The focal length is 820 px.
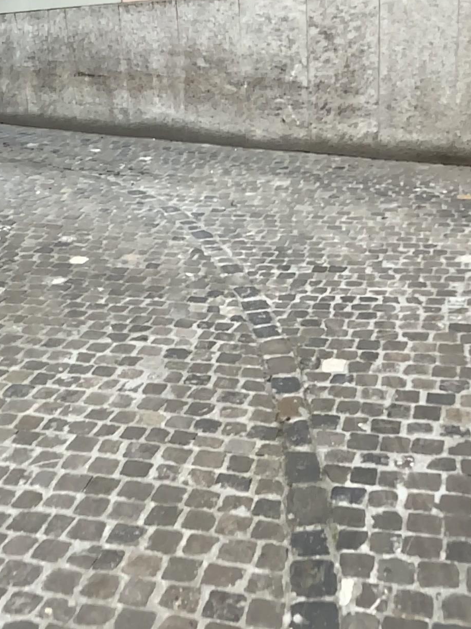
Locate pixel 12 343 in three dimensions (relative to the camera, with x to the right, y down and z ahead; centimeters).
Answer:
(-95, 13, 351)

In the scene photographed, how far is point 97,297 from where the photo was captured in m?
3.96

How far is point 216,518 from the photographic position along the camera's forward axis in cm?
235

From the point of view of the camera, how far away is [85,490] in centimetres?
250

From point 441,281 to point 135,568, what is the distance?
2.34 metres

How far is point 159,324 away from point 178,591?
1.72 metres

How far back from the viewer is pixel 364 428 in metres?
2.74

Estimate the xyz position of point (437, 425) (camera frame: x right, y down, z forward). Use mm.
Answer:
(683, 372, 2725)

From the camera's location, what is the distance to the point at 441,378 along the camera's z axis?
301cm

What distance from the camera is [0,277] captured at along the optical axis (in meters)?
4.25

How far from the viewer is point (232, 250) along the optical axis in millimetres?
4510

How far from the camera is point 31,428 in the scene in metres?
2.85

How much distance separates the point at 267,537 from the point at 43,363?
1438 mm

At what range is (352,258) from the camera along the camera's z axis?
14.2 ft

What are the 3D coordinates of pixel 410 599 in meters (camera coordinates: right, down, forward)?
(0.43, 0.71, 1.98)
